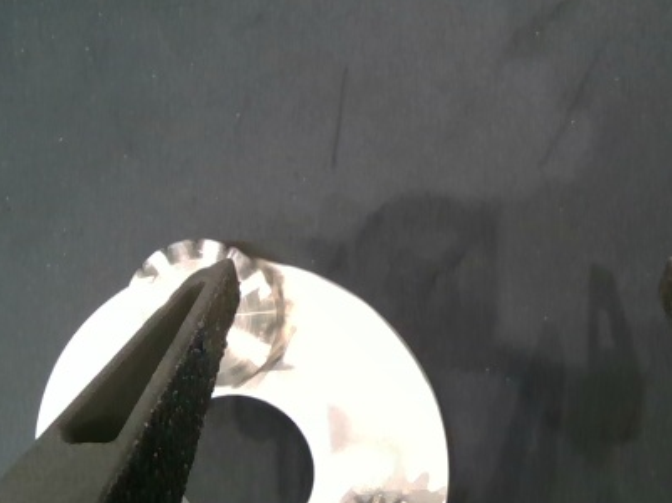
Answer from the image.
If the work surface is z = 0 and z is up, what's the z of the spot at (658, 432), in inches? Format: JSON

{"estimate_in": 0}

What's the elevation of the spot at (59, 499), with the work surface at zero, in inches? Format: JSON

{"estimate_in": 5}

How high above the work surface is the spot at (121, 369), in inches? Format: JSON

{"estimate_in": 4}

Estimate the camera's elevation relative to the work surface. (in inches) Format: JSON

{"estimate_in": 7}

